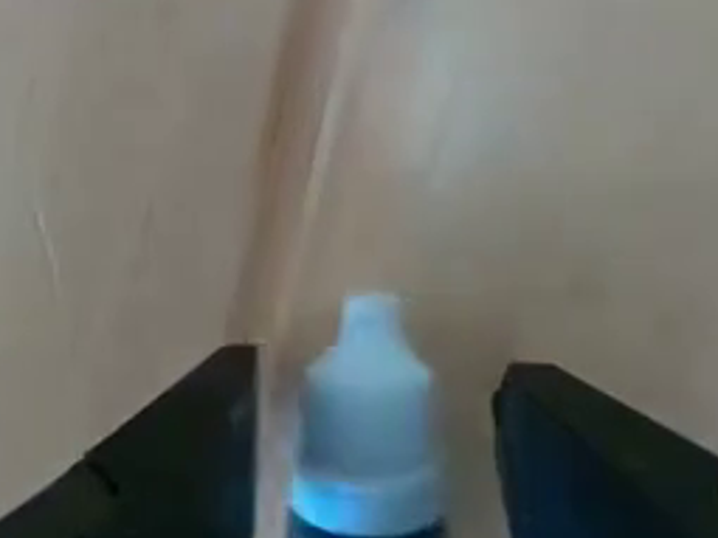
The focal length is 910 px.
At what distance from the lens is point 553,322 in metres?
0.120

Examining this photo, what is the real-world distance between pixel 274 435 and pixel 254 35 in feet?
0.168

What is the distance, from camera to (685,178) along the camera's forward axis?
12.0cm

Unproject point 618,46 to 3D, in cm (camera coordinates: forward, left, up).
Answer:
(11.8, -3.3, 2.9)

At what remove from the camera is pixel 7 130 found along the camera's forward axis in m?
0.111

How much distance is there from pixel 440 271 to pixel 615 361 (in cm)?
2.6

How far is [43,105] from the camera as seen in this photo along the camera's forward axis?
0.111m

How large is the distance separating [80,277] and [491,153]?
5.5cm

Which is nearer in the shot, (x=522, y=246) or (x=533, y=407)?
(x=533, y=407)

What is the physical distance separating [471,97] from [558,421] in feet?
0.152

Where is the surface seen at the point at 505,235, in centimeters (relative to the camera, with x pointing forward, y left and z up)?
(11.9, -1.9, 0.4)

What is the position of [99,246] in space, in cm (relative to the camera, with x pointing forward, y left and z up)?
(11.4, 3.3, 0.3)

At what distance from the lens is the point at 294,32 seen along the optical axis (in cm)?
11.4

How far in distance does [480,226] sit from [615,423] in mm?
38

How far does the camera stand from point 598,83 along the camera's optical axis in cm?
11.8

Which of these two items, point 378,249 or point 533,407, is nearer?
point 533,407

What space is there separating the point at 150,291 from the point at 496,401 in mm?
45

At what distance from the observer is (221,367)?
0.098 metres

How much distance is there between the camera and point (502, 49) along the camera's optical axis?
116 millimetres

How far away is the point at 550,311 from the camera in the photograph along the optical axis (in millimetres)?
120
